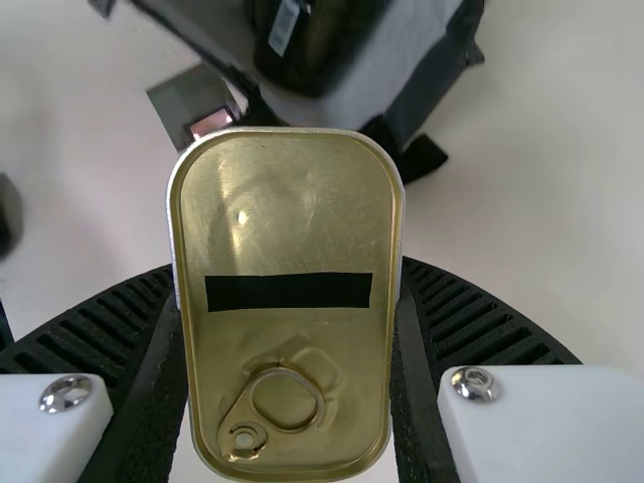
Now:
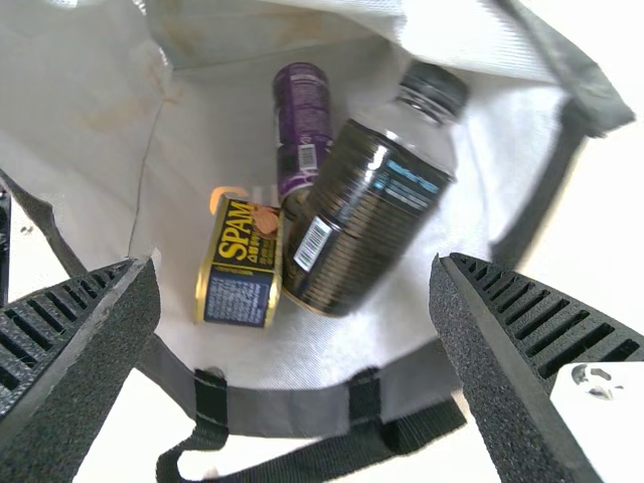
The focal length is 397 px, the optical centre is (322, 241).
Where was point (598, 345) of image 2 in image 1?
on the gripper
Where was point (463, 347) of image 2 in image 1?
on the gripper
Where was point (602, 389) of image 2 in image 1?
on the gripper
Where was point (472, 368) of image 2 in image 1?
on the gripper
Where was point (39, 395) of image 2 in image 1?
on the gripper
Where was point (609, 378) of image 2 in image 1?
on the gripper
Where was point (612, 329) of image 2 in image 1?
on the gripper
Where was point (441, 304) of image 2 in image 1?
on the gripper
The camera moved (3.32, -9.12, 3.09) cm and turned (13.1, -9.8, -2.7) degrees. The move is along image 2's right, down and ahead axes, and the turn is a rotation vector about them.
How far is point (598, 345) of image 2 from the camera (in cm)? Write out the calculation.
In image 1: it moves with the camera, so can't triangulate
Depth by eye: about 7.2 cm
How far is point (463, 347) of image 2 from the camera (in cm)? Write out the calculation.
In image 1: it moves with the camera, so can't triangulate
Depth by eye: about 9.1 cm
